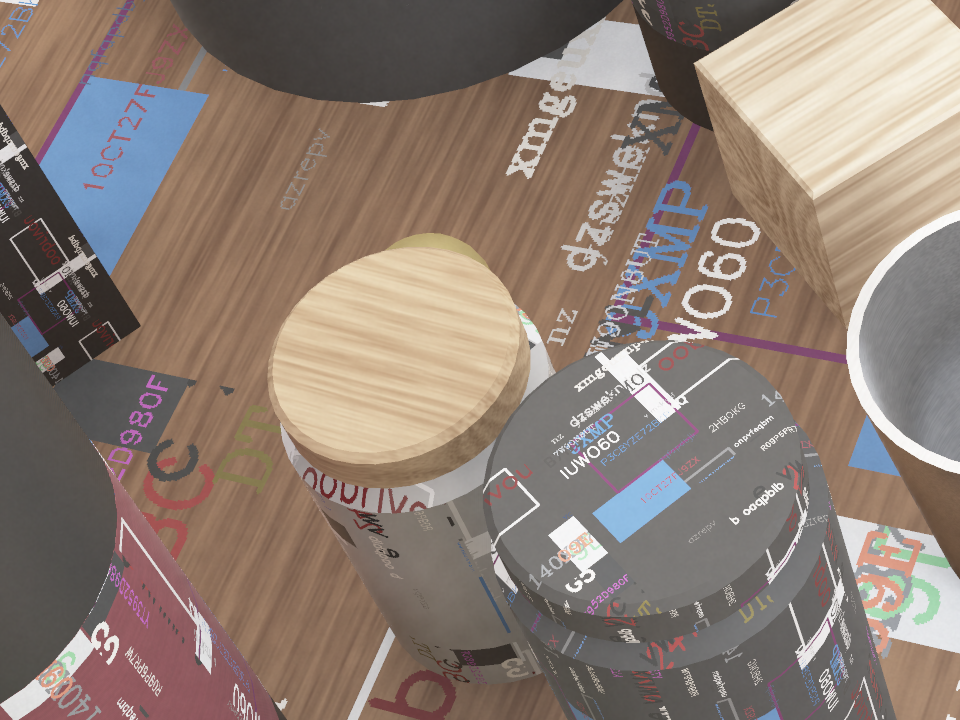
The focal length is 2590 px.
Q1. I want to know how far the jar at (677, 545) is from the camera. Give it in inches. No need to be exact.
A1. approximately 21 in

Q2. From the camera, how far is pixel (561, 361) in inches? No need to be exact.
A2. approximately 30 in

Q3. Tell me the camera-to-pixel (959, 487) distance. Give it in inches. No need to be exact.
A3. approximately 24 in

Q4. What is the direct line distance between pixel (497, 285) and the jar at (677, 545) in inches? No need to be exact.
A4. approximately 5 in

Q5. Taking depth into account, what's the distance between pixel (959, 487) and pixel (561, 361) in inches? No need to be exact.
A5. approximately 7 in

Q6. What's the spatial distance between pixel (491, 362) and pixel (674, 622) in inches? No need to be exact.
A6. approximately 4 in

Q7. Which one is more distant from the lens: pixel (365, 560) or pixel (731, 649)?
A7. pixel (365, 560)

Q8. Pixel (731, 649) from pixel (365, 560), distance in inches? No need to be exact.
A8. approximately 6 in

